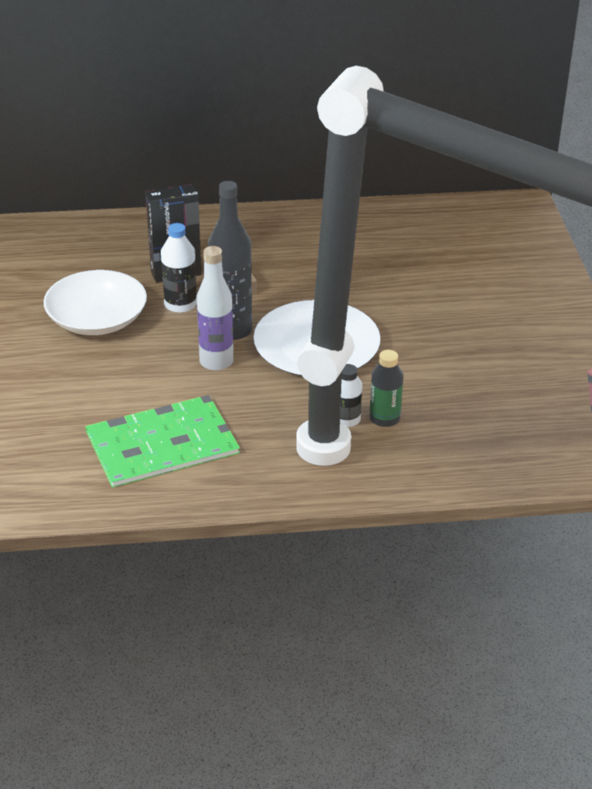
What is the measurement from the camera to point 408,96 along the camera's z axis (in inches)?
109.14

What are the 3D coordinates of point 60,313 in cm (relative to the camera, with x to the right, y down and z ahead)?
(-43.3, -15.0, 255.5)

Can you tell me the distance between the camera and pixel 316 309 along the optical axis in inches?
82.35

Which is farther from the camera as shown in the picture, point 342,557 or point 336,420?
point 342,557

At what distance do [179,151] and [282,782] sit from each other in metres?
1.259

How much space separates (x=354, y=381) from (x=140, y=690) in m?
0.925

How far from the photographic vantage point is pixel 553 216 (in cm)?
285.6

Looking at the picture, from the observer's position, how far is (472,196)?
114.67 inches

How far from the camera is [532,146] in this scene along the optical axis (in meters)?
1.802

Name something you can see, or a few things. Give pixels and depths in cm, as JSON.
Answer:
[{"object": "bottle", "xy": [386, 391], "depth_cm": 228.6}]

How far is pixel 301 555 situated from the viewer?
3.130 meters

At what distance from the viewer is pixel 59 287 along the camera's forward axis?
2.580 m

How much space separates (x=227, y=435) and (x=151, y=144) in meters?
0.767

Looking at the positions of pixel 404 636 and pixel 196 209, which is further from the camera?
pixel 404 636

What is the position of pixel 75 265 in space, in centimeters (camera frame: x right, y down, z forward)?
(-43.0, -25.1, 270.2)

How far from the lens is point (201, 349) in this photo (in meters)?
2.438

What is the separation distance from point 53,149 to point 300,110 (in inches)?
19.57
